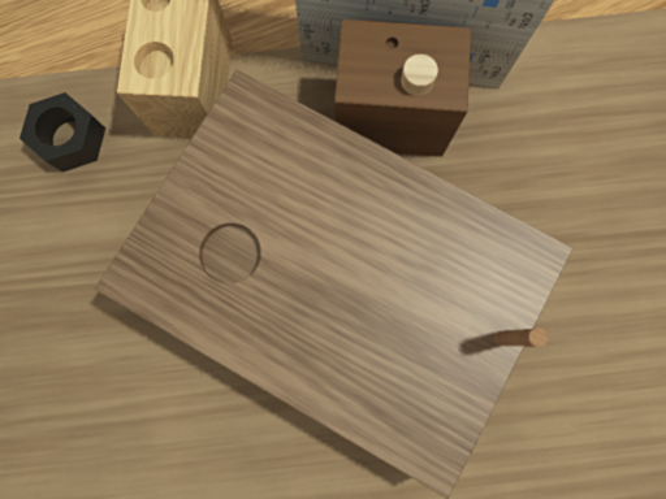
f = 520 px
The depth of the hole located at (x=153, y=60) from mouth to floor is 0.9 cm.
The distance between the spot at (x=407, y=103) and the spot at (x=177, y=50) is 12.5 cm.
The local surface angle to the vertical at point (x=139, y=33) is 90 degrees.
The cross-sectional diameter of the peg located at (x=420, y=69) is 1.6 cm.
